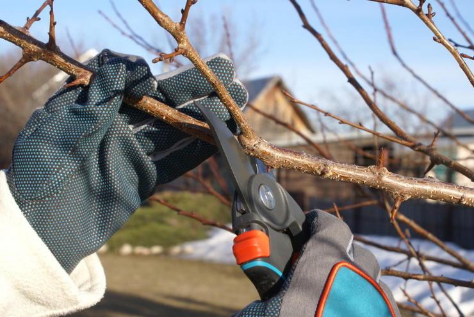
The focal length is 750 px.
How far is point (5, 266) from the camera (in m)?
0.598
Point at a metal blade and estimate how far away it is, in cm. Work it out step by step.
Location: (230, 152)
Opposite edges: (198, 101), (248, 210)
Size in pixels = √((248 - 198)² + (210 - 101)²) = 120 px
True size ≈ 8.7 cm
Distance from the camera = focal length × true size / size in pixels = 750 × 8.7 / 120 = 54.4 cm
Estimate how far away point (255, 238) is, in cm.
52.8
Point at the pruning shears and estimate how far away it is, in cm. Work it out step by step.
Location: (258, 213)
Opposite edges: (196, 102), (281, 284)
Size in pixels = √((281 - 196)² + (284 - 102)²) = 201 px
True size ≈ 14.6 cm
Distance from the camera = focal length × true size / size in pixels = 750 × 14.6 / 201 = 54.5 cm
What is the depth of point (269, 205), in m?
0.554
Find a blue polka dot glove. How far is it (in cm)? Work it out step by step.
Location: (107, 150)
Opposite edges: (28, 219), (224, 56)
Size in pixels = √((224 - 28)² + (219 - 56)²) = 255 px
True size ≈ 20.8 cm
Distance from the camera = focal length × true size / size in pixels = 750 × 20.8 / 255 = 61.2 cm
